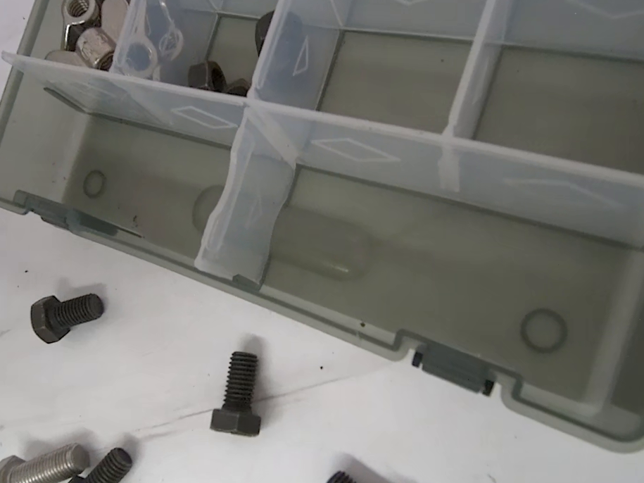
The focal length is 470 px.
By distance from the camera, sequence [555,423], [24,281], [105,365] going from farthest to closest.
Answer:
[24,281]
[105,365]
[555,423]

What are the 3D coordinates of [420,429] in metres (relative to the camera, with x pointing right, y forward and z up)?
(0.040, 0.192, -0.073)

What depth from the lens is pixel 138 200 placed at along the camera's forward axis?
256 millimetres

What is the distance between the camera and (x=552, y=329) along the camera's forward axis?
0.608 feet

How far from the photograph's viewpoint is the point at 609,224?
0.172 metres

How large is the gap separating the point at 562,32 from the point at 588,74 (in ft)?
0.065

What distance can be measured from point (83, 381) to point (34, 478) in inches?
1.99

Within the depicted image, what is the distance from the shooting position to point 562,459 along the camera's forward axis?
17.7 centimetres

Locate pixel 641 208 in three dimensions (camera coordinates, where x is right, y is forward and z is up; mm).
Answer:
(94, 150, 8)

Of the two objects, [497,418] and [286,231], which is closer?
[497,418]

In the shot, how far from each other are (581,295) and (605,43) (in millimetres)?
89

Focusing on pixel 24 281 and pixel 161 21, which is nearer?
pixel 161 21

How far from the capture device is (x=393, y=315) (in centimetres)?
20.4

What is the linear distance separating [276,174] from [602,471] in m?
0.165

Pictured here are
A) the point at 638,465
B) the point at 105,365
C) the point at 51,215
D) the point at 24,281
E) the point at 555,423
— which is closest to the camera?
the point at 555,423

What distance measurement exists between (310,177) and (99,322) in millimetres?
138

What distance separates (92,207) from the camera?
0.264m

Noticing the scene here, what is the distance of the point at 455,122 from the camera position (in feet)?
0.513

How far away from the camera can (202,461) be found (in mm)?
216

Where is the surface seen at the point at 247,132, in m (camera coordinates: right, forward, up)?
(-0.029, 0.180, 0.038)

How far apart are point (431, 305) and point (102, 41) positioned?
8.02 inches

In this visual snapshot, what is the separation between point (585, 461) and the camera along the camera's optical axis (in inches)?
6.87
